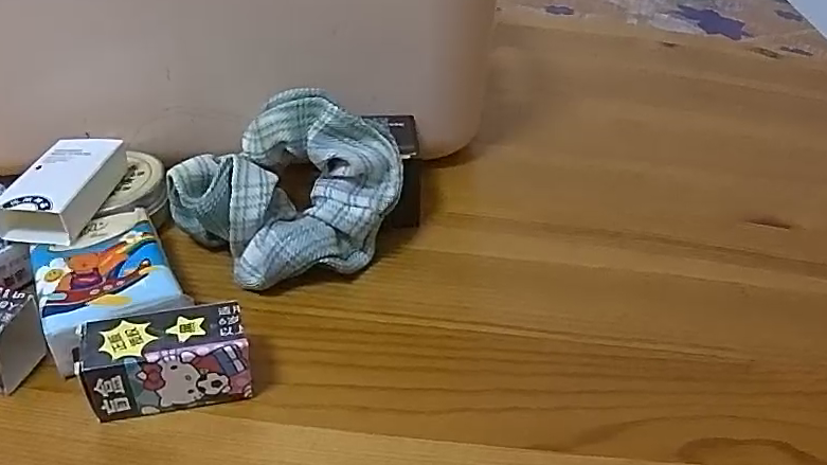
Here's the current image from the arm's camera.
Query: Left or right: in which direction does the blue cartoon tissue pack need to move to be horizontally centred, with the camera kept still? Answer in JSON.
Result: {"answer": "right"}
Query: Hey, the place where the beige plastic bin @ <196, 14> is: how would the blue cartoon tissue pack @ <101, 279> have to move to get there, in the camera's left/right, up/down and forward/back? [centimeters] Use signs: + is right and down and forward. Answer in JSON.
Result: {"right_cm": 2.4, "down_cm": -10.8, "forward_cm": 3.0}
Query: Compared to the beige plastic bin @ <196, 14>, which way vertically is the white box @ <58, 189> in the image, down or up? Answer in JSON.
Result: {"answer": "down"}
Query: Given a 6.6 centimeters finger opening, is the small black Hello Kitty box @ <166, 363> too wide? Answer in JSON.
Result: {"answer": false}
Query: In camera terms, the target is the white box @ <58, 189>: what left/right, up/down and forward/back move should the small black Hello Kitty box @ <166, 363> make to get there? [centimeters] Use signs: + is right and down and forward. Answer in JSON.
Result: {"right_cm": -5.3, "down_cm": -6.3, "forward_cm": 4.8}
